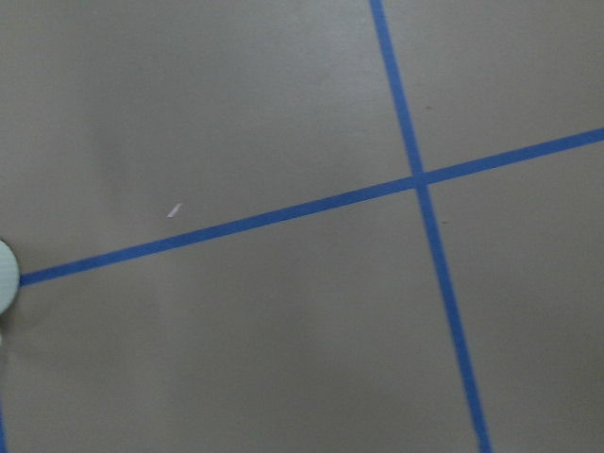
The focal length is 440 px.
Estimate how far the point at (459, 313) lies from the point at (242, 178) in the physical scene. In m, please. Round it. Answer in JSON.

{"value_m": 0.21}

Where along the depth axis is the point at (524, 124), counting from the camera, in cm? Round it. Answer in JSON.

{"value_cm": 35}

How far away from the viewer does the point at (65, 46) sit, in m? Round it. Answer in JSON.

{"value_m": 0.39}

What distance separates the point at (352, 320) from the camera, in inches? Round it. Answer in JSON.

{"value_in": 14}

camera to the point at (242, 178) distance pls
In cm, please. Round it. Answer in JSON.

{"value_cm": 36}

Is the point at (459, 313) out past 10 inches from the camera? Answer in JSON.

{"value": true}

